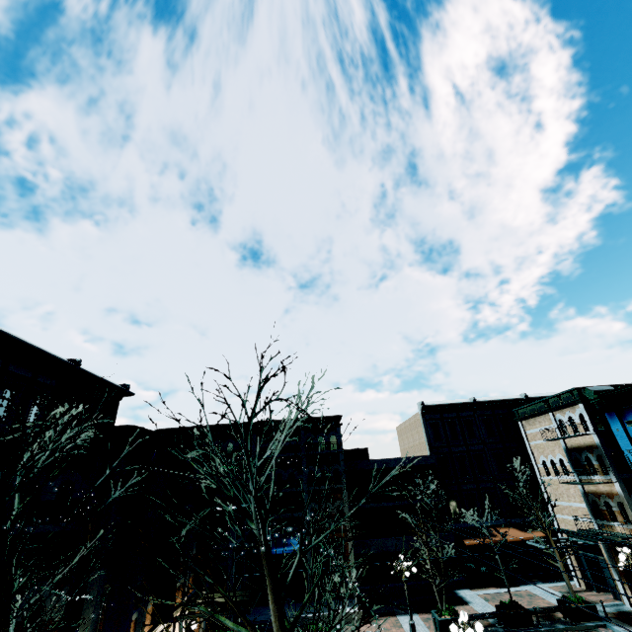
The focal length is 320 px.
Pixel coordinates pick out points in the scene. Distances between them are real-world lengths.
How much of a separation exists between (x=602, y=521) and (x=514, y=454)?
9.13 metres

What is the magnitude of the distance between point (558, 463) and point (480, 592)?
34.7 feet

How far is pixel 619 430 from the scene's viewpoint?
17.7 m

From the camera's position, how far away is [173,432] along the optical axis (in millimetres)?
26375

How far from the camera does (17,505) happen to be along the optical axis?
6.93 metres

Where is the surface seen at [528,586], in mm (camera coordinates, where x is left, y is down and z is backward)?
(-15184, 19271, -22547)

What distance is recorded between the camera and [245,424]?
26641 mm

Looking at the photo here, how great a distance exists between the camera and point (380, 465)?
88.9 feet

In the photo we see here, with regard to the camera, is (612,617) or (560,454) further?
(560,454)

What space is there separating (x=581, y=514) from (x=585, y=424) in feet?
20.8

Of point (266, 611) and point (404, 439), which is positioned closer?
point (266, 611)

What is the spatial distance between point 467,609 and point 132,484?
2221cm

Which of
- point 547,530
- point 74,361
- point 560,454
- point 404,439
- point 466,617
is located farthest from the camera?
point 404,439

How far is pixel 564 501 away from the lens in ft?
74.0

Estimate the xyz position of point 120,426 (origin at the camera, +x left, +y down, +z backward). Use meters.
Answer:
(6.36, 3.59, -10.30)

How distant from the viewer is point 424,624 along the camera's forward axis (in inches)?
713

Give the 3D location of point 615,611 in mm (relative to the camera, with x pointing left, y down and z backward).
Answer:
(-16864, 16642, -17781)

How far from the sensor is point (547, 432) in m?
23.8

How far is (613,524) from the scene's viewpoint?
688 inches

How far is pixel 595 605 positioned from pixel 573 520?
567cm

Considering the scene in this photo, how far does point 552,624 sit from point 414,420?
18986 mm

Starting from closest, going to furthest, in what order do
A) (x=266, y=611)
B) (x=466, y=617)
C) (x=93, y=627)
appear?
(x=93, y=627) → (x=466, y=617) → (x=266, y=611)

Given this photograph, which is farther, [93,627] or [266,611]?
[266,611]
